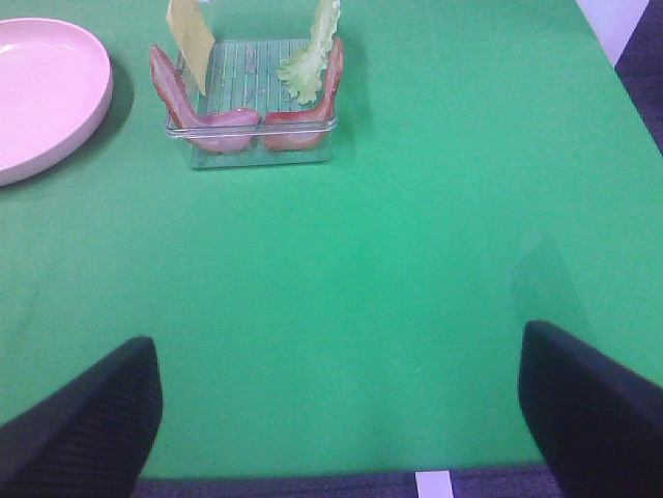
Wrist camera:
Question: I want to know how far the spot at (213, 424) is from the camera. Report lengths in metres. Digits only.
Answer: 0.317

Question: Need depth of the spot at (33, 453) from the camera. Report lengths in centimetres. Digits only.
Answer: 7.3

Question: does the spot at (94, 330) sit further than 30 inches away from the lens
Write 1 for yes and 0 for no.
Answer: 0

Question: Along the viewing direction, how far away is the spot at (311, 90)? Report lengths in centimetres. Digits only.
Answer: 47.9

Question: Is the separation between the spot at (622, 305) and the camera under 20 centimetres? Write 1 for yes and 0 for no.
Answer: 0

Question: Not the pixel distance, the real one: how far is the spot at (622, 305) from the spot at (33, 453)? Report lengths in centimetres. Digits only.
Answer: 37.3

